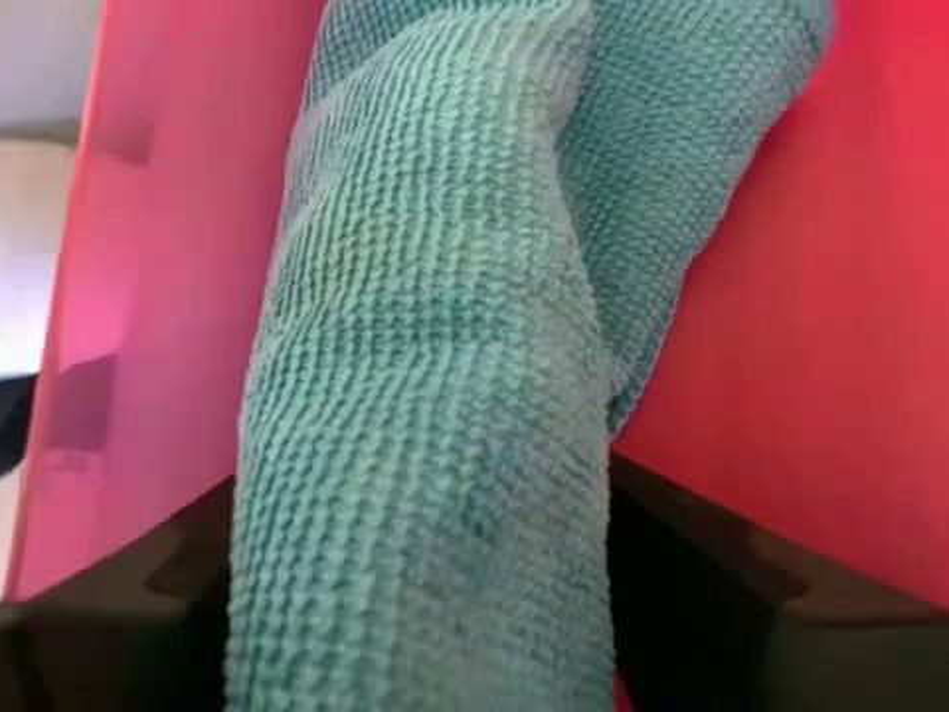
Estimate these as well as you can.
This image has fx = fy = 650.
### how far the teal towel at pixel column 449, row 297 from gripper fingers
Measure in mm. Leave out the unit.
50

